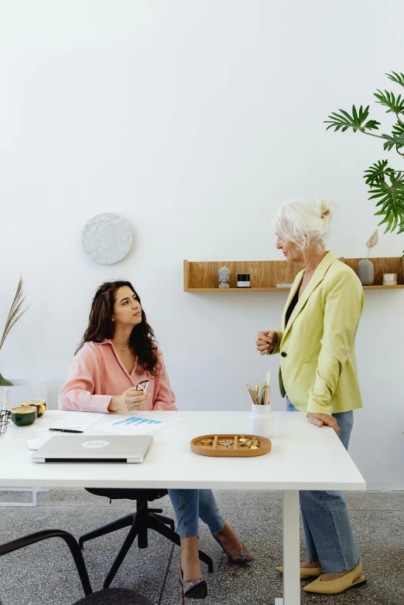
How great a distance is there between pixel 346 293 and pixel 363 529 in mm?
1503

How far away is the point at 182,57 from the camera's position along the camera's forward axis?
3.47 m

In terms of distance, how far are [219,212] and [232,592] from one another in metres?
2.17

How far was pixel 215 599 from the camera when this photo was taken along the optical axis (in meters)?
2.23

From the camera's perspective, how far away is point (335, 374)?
6.81 feet

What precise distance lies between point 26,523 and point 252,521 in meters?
1.25

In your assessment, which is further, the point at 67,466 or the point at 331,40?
the point at 331,40

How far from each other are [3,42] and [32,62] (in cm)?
23

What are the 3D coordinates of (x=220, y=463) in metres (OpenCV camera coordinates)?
(0.06, 0.47, 1.58)

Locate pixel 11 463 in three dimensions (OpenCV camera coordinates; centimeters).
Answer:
(-56, 48, 160)

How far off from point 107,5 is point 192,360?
2.37 meters

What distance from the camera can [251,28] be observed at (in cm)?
344

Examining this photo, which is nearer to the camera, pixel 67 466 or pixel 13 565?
pixel 67 466

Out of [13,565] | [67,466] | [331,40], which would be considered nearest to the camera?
[67,466]

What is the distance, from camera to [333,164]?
343 centimetres

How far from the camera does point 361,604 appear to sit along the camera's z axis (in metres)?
2.17

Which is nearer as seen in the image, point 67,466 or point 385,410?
point 67,466

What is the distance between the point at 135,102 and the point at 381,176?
170cm

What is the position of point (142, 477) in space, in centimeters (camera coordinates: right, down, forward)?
(-16, 47, 147)

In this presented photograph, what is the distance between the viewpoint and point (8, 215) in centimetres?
360

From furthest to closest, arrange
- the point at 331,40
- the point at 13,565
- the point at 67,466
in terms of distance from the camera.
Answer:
the point at 331,40 → the point at 13,565 → the point at 67,466

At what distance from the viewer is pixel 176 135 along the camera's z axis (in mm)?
3494

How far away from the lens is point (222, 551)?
264 centimetres
